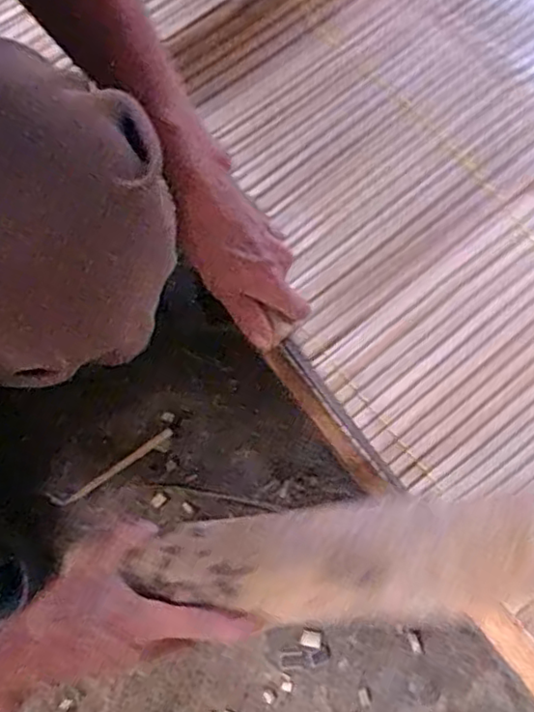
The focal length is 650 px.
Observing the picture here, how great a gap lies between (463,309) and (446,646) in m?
0.29

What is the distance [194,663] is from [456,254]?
0.43m

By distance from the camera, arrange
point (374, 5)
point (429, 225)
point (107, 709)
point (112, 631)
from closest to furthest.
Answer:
point (112, 631) → point (107, 709) → point (429, 225) → point (374, 5)

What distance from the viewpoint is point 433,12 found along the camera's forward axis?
660 millimetres

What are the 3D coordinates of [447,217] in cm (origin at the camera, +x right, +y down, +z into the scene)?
(16.9, -12.9, 59.9)

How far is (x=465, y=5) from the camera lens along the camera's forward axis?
661 mm

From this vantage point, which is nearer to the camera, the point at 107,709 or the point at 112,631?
the point at 112,631

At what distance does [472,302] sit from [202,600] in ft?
1.14

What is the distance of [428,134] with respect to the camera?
0.62 m

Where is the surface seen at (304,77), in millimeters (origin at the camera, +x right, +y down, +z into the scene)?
(38, -277, 645)

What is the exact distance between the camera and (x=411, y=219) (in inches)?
23.73

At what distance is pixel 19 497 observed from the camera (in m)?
0.57

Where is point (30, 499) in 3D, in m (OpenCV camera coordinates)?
(-0.206, 0.126, 0.572)

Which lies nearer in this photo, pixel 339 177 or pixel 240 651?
pixel 240 651

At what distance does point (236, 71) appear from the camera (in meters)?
0.65

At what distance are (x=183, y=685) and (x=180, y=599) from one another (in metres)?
0.14

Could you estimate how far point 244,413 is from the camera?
609 millimetres

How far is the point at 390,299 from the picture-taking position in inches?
23.10

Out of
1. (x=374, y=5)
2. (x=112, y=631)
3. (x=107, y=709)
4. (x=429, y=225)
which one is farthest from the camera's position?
(x=374, y=5)

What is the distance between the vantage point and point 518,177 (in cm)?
60.0

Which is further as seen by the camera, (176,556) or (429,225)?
(429,225)

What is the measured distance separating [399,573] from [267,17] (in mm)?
551

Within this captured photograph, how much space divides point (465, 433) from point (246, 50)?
1.415 feet
